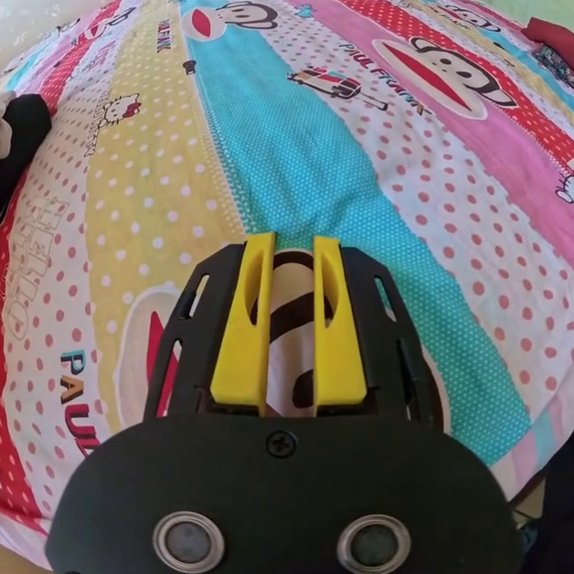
[request] What is the depth value of pixel (481, 273)?
[reply] 0.153 m or so.
[request] Would you say pixel (472, 351) is behind pixel (271, 135), depth-wise, from the camera's view?
[reply] No.
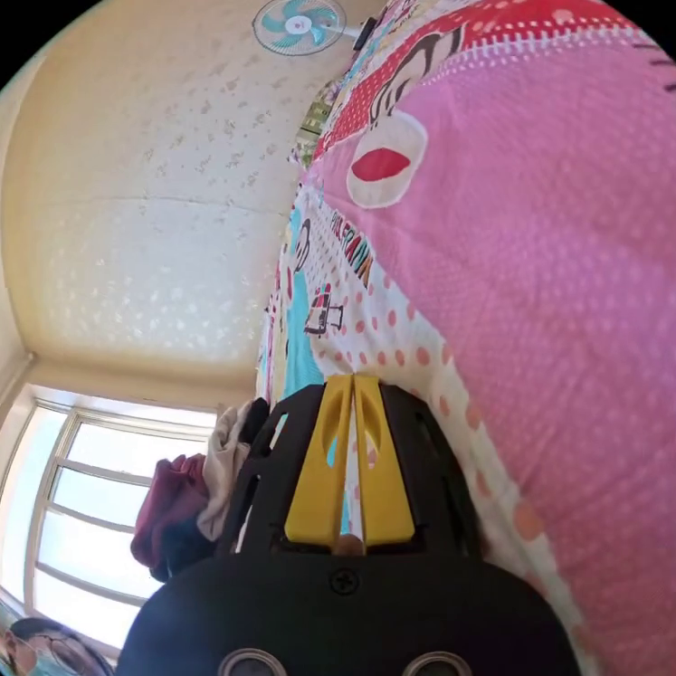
[request] What is the depth value of pixel (197, 437)?
[reply] 1.870 m or so.
[request] Would you say pixel (201, 431) is behind pixel (227, 478), depth-wise, from the camera's view?
[reply] Yes.
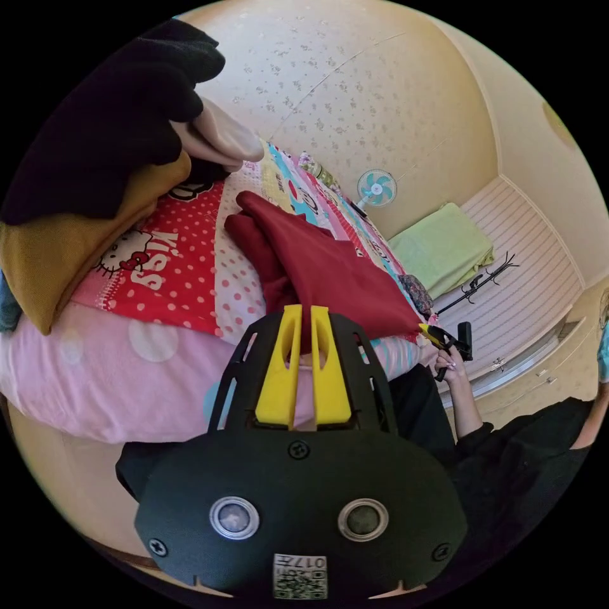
[request] What is the depth value of pixel (397, 221)?
[reply] 2.279 m or so.
[request] Would you say pixel (420, 231) is behind pixel (425, 191), depth-wise, from the camera's view?
[reply] Yes.
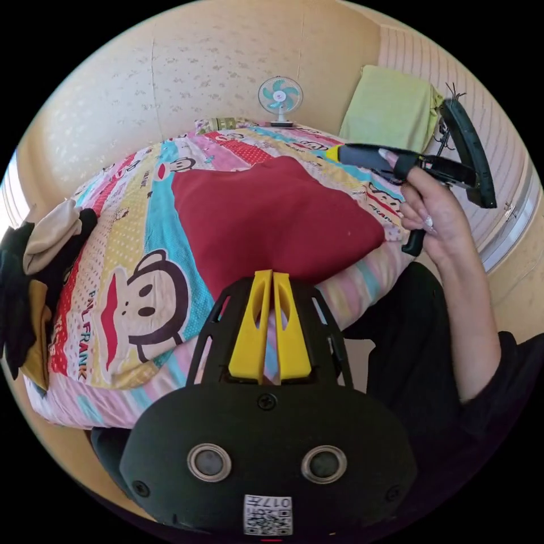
[request] What is the depth value of pixel (140, 253)?
[reply] 0.249 m or so.
[request] Would you say pixel (213, 148) is behind pixel (139, 310), depth-wise, from the camera's view?
[reply] Yes.
